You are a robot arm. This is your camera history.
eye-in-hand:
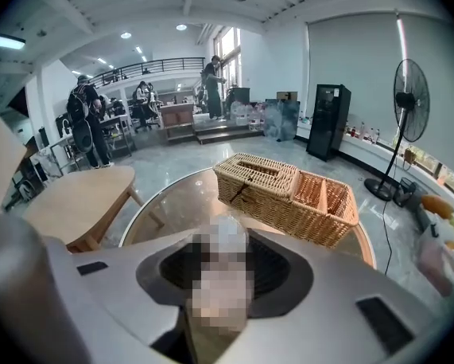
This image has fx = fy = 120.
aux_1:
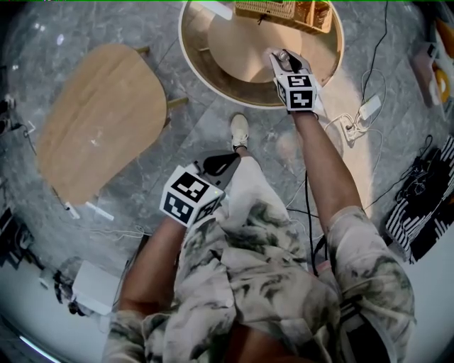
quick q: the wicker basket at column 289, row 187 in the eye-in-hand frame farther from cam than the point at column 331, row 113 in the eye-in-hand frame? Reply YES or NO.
NO

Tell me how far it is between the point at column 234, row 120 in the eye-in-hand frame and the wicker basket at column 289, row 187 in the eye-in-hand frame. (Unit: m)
3.09m

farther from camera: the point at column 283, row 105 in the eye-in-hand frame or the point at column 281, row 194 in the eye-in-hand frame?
the point at column 283, row 105 in the eye-in-hand frame

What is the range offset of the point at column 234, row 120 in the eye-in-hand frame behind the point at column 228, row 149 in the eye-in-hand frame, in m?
0.89m

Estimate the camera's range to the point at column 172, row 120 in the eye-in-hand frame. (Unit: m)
2.08m

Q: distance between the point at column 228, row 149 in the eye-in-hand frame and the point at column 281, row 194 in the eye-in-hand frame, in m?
1.87m

